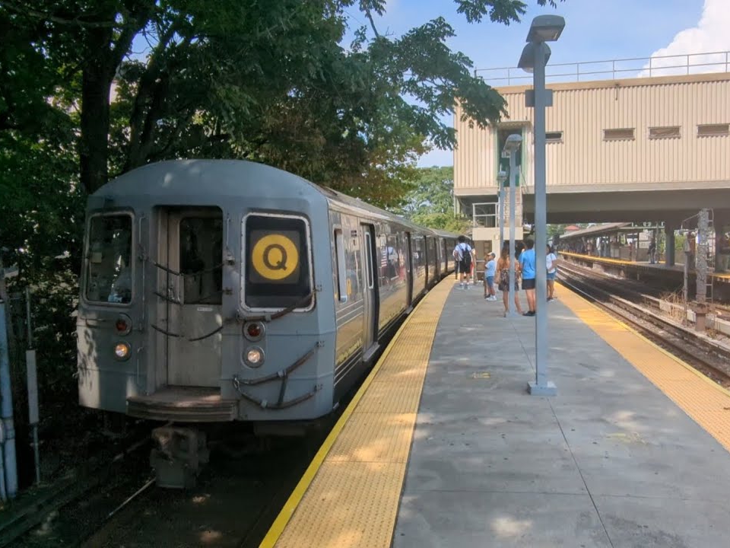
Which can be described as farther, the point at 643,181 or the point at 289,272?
the point at 643,181

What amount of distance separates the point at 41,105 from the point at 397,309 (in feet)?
23.3

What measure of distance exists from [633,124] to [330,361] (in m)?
21.4

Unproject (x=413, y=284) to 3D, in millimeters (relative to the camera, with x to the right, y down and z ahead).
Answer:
(1201, 254, 15909)

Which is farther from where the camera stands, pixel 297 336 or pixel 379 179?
pixel 379 179

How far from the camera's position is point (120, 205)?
5.95 meters

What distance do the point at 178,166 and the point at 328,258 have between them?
63.2 inches

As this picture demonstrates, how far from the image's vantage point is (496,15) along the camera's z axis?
8.78 metres

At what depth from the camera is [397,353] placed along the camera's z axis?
31.7 ft

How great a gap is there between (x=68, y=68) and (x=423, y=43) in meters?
5.06

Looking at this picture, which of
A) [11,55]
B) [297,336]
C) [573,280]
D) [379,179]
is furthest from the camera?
[573,280]

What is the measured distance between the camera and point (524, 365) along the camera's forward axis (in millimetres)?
8577

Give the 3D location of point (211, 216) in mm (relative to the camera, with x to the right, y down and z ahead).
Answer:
(-1440, -539, 6161)

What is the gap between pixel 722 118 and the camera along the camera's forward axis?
2271 cm

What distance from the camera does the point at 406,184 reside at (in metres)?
22.2

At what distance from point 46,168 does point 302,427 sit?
4869 millimetres

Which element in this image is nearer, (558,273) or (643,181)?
(643,181)

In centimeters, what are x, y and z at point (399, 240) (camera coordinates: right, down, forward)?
(70, -68, 1288)

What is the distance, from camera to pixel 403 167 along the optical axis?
70.2ft

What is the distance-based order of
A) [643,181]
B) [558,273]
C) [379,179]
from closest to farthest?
1. [379,179]
2. [643,181]
3. [558,273]

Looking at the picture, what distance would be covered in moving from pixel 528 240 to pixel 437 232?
50.4 feet

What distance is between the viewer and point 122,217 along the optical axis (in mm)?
5993

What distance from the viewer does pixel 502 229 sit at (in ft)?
61.5
